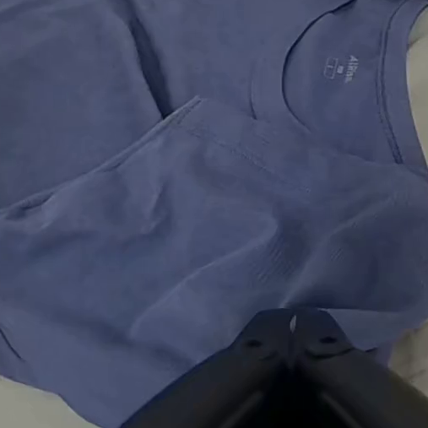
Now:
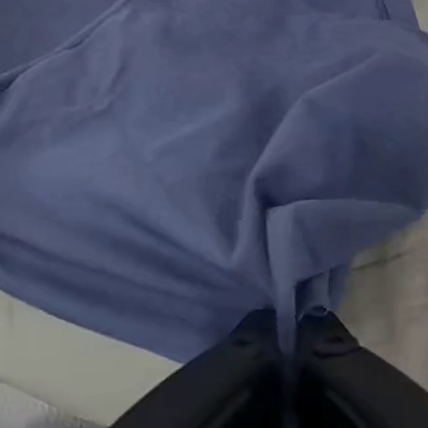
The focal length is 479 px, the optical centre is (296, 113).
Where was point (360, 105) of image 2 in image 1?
[388, 248]
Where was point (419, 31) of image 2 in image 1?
[427, 174]
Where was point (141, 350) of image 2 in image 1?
out of view
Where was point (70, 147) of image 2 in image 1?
[117, 278]
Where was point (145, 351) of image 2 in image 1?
out of view
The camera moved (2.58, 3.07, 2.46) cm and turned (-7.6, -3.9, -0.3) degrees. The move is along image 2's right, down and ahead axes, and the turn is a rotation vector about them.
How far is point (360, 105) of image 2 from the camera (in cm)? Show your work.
Match in image 1: (388, 248)
Lens distortion: too large to triangulate
Estimated depth ≈ 15.3 cm
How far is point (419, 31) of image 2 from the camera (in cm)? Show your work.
Match in image 1: (427, 174)
Lens distortion: small
Corrected for the turn = (427, 174) rotated by (7.6, 3.9, 0.3) degrees = (461, 112)
Disparity in y = 112 − 31 = 81 px
Pixels from centre = 112 − 113 = -1 px
Depth = (focal length × move down − pixels from centre × move ahead) ÷ disparity = (479 × 3.07 − (-1) × 2.46) ÷ 81 = (1470.53 − (-2.46)) ÷ 81 = 1472.99 ÷ 81 = 18.2 cm
